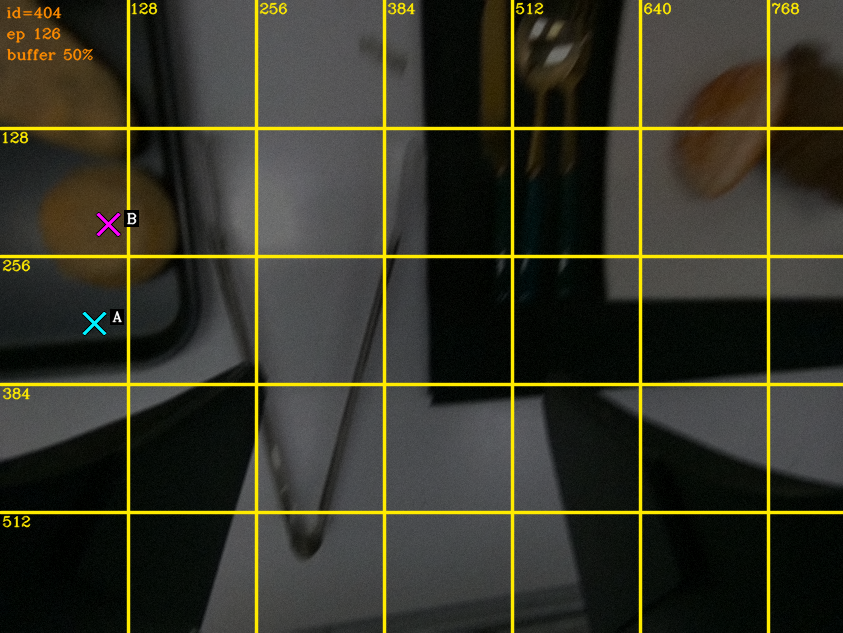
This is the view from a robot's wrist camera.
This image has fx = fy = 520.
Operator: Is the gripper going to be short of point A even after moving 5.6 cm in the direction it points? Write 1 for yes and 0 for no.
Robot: 1
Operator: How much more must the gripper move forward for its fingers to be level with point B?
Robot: About 12.1 cm, forward only.
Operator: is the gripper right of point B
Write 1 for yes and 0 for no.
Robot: 1
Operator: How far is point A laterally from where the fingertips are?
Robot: Should be 18.9 cm to the left.
